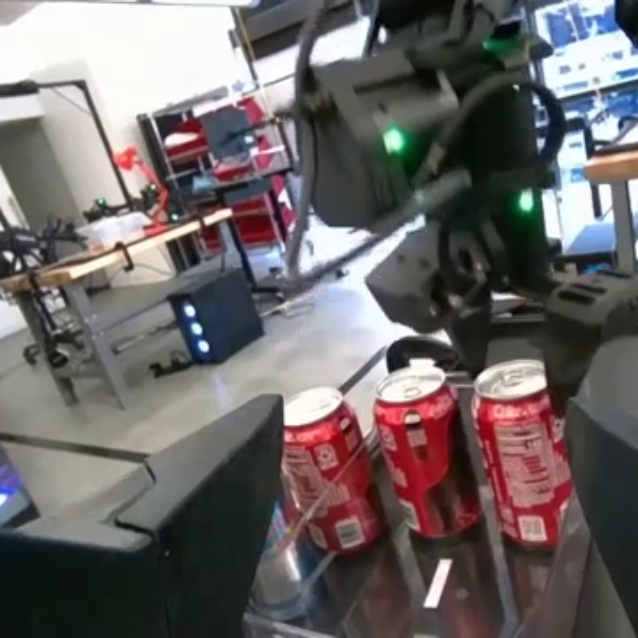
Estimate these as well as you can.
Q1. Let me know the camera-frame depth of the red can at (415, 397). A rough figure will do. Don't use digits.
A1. Sixteen inches.

